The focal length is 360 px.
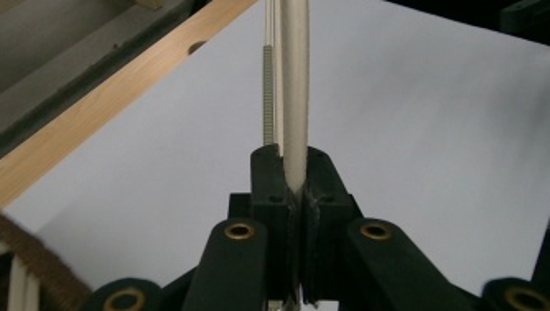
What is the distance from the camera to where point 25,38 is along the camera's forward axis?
1.565 metres

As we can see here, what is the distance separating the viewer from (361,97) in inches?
19.04

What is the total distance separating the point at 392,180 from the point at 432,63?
0.709ft

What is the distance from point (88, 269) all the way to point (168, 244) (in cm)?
8.4

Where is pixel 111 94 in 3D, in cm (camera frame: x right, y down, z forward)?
(-24.8, -9.2, 52.1)

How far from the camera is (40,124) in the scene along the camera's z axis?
1.356 meters

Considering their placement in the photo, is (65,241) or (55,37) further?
(55,37)

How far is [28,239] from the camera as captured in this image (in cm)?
30.4

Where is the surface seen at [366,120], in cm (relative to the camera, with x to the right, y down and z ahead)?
(11.5, -4.4, 46.0)

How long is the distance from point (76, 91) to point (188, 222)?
1.327m

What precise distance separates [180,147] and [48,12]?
1.758 m

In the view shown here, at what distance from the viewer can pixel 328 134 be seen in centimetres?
44.7

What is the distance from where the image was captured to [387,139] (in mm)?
442

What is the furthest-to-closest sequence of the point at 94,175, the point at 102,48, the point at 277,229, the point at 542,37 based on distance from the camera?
1. the point at 102,48
2. the point at 542,37
3. the point at 94,175
4. the point at 277,229

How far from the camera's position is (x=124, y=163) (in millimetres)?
424

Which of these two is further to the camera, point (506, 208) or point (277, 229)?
point (506, 208)

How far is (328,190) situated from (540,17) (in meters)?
0.324

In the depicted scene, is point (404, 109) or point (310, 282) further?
point (404, 109)

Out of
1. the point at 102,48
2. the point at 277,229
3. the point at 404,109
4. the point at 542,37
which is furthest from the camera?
the point at 102,48

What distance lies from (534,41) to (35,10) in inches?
80.41

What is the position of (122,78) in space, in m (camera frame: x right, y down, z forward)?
(-0.239, -0.122, 0.542)

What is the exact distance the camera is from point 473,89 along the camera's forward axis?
489 mm

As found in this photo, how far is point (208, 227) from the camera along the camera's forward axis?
37.5 cm
